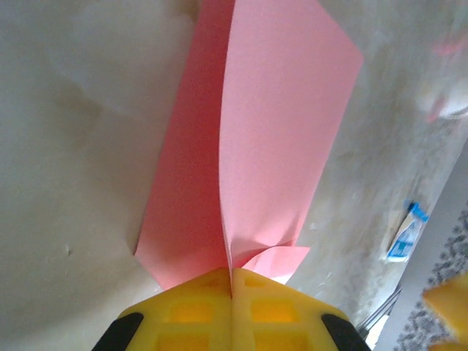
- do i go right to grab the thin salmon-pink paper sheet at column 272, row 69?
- yes
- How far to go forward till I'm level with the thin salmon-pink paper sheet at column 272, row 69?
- 1.5 in
